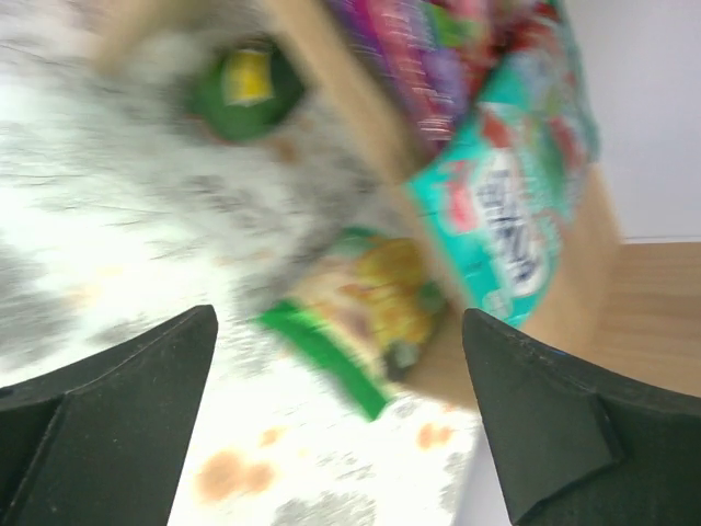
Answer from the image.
Q1. Please compute the straight-line distance between the surface at column 418, row 64 and the surface at column 651, row 96. Roughly is fine. Tell me briefly.
A1. About 43 centimeters.

Q2. Which one is closer up, the surface at column 585, row 223 or the surface at column 555, row 397? Tell me briefly.
A2. the surface at column 555, row 397

Q3. Relative to the camera, is the surface at column 699, row 404 farther off than the surface at column 651, row 96? (yes/no)
A3. No.

Q4. Camera distance of the surface at column 505, row 220? Roughly is fine. Answer in a sentence.
A4. That's 23 centimeters.

Q5. Distance from camera: which is greater, the surface at column 284, row 479 or the surface at column 418, row 64? Answer in a sentence.
A5. My answer is the surface at column 284, row 479.

